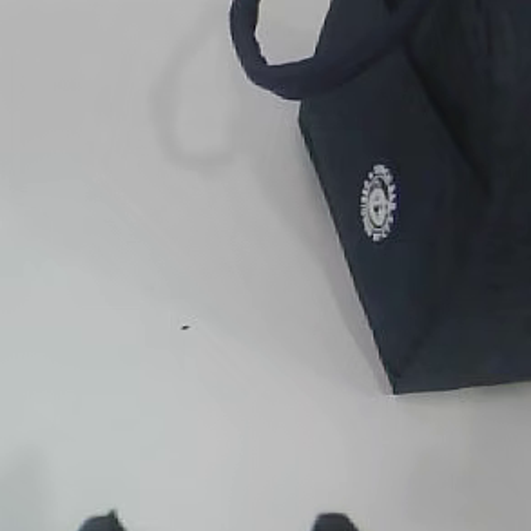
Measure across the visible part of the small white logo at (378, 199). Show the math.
Actual size ≈ 3.3 cm
Edges: (378, 165), (378, 240)
Apparent size = 240 - 165 = 75 px
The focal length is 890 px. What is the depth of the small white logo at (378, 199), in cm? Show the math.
Depth = focal length × actual size / apparent size = 890 × 3.3 / 75 = 39.2 cm
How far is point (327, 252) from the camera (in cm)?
46.9
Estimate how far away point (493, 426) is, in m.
0.400
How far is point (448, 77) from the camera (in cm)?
32.1
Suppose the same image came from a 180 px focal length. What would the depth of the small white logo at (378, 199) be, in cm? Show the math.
Depth = focal length × actual size / apparent size = 180 × 3.3 / 75 = 7.9 cm
